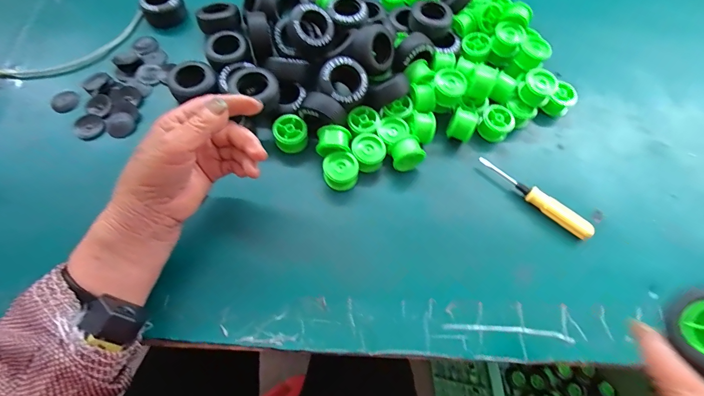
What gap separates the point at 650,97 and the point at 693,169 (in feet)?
0.331

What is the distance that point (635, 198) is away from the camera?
36.8cm

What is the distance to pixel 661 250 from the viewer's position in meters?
0.342

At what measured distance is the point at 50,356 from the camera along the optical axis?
215 mm

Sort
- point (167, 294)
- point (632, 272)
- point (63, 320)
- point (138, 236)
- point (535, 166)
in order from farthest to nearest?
1. point (535, 166)
2. point (632, 272)
3. point (167, 294)
4. point (138, 236)
5. point (63, 320)

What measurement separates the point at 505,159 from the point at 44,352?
0.417 metres

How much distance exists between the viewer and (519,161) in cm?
38.6

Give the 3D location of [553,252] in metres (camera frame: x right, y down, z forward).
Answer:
(0.198, 0.054, 0.347)

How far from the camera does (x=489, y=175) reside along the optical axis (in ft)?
1.250

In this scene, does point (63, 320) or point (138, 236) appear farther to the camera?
point (138, 236)

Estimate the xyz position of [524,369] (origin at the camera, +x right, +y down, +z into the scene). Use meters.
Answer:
(0.434, 0.433, 0.889)

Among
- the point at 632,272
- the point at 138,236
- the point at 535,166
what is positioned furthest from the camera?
the point at 535,166

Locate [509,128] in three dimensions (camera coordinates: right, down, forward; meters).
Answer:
(0.169, -0.075, 0.380)

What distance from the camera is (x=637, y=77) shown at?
0.443 meters

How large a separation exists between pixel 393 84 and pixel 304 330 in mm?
247

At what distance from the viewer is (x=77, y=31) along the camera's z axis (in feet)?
1.350

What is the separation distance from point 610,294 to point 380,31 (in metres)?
0.336

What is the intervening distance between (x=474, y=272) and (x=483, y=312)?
0.119 ft

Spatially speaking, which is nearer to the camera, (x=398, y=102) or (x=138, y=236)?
(x=138, y=236)

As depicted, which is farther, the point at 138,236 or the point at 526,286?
the point at 526,286

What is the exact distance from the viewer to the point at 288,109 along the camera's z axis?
14.33 inches

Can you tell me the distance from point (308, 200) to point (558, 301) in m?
0.255

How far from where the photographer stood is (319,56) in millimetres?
383
